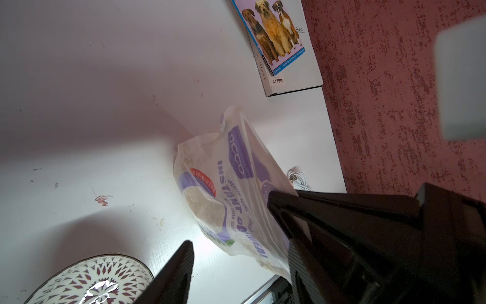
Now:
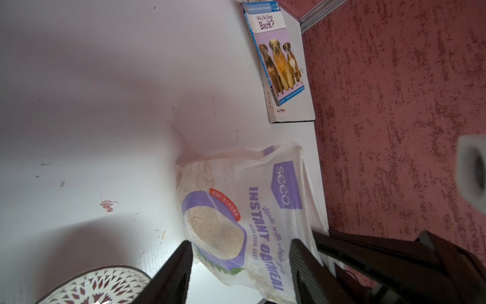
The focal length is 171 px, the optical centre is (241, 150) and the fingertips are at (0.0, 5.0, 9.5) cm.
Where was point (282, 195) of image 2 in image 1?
[238, 165]
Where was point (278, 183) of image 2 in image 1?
[233, 152]
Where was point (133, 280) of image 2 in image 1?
[132, 265]
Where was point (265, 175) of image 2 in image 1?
[224, 146]
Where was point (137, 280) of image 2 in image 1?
[136, 265]
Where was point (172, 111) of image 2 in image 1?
[153, 100]
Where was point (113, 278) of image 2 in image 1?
[114, 264]
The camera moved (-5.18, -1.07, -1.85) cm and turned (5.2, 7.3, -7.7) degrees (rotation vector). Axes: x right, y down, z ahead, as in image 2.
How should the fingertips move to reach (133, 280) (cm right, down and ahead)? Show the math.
In image 1: (132, 265)
Lens distortion: small
With the camera's turn undone = (132, 265) rotated by (-5.2, -7.3, 7.7) degrees = (70, 283)
Shift in x = 70 - 133 = -63 px
Pixels from centre = 70 - 241 = -171 px
Depth = (focal length × move right - pixels from centre × move ahead) / shift = (171 × (-5.18) - (-171) × (-1.85)) / (-63) = (-885.78 - 316.35) / (-63) = -1202.13 / (-63) = 19.1 cm
Right of the camera ≈ -12.1 cm
Down from the camera ≈ 13.6 cm
Offset = (right, down, depth) - fingertips = (-12.1, 13.6, 19.1) - (0.0, 5.0, 9.5) = (-12.1, 8.6, 9.6) cm
If I closed now, would that point be between the fingertips? no
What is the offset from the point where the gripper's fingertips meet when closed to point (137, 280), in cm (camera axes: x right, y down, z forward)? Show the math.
In image 1: (136, 265)
Lens distortion: small
With the camera's turn undone = (136, 265) rotated by (-5.2, -7.3, 7.7) degrees = (75, 283)
Shift in x = 75 - 137 = -62 px
Pixels from centre = 75 - 241 = -166 px
Depth = (focal length × move right - pixels from centre × move ahead) / shift = (171 × (-5.18) - (-166) × (-1.85)) / (-62) = (-885.78 - 307.1) / (-62) = -1192.88 / (-62) = 19.2 cm
Right of the camera ≈ -11.7 cm
Down from the camera ≈ 13.6 cm
Offset = (right, down, depth) - fingertips = (-11.7, 13.6, 19.2) - (0.0, 5.0, 9.5) = (-11.7, 8.6, 9.7) cm
If I closed now, would that point be between the fingertips? no
